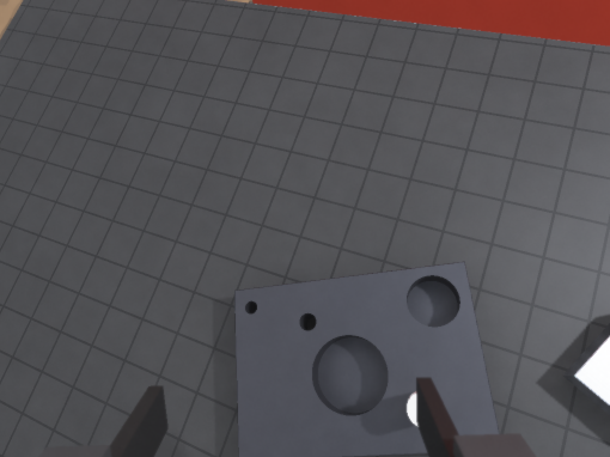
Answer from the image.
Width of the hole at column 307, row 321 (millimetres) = 9
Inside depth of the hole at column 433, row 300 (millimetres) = 15
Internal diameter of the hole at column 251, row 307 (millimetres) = 7
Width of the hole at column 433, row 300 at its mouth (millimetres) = 27
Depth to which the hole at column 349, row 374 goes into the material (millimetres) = 16
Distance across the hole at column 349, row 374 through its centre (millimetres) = 39
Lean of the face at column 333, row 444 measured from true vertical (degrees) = 90
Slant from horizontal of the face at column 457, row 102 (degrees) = 0
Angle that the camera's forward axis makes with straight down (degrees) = 22
